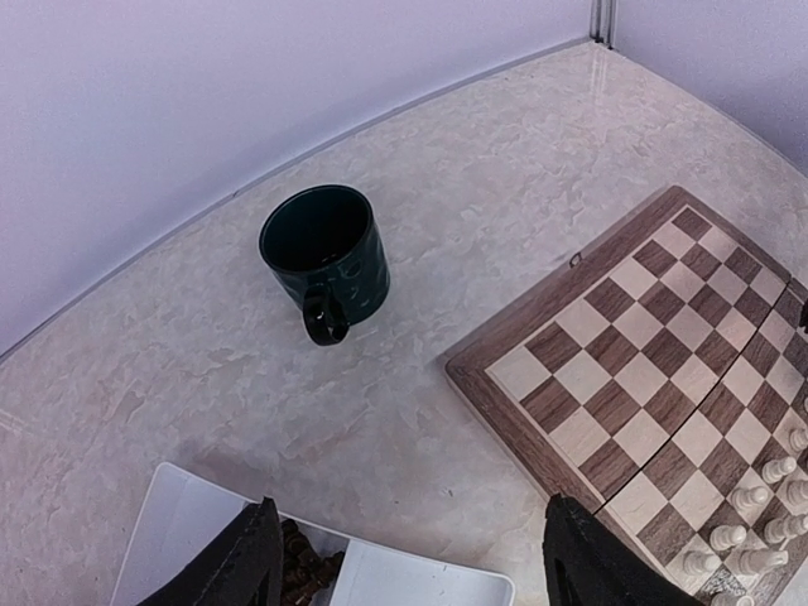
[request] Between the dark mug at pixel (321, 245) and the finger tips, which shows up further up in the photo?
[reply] In the photo, the dark mug at pixel (321, 245) appears further up.
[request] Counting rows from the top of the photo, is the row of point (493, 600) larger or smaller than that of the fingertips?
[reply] The row number is larger for point (493, 600).
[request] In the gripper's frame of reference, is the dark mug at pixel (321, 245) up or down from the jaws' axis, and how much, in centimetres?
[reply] It's 3.5 centimetres down in the gripper's frame.
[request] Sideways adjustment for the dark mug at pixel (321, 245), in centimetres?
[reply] About 7.3 centimetres left.
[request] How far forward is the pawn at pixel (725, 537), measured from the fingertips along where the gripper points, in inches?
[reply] About 1.9 inches.
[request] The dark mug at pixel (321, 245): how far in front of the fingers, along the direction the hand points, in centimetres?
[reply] Approx. 30.2 centimetres.
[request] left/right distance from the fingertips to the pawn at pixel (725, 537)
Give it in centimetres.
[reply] I'd say 19.1 centimetres right.
